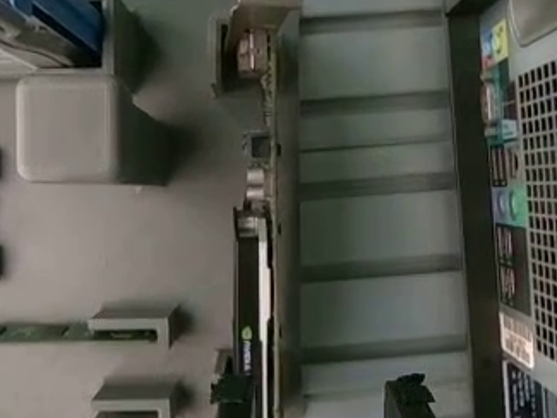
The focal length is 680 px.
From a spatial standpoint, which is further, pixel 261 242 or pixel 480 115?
pixel 480 115

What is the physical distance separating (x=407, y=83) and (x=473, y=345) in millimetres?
127

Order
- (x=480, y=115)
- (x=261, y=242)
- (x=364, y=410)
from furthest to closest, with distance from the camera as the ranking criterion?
(x=364, y=410) > (x=480, y=115) > (x=261, y=242)

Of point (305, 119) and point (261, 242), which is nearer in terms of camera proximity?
point (261, 242)

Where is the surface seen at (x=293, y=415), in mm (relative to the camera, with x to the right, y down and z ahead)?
(7, 98, 321)

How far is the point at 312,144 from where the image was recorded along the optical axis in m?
0.32

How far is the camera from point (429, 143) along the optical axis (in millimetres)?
323

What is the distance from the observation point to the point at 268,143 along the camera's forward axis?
245 millimetres

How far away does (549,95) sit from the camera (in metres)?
0.24

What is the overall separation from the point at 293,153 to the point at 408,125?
57mm

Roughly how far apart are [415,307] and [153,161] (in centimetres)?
14.5

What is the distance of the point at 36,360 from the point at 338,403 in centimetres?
14.5

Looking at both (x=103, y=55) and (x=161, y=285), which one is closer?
(x=103, y=55)

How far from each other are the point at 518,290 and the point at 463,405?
74 mm

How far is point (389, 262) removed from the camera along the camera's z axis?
0.33 meters

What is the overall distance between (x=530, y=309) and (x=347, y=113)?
4.79 inches

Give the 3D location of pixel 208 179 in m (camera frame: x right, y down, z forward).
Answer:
(-0.033, -0.014, 0.319)

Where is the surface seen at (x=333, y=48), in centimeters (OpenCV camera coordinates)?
(2.6, -7.7, 32.2)

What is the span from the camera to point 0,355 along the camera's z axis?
1.047ft

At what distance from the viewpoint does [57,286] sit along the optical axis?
12.56 inches

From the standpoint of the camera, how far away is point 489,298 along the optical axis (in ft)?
1.01

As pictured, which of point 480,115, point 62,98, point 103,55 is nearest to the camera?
point 62,98

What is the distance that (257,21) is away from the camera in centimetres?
22.2
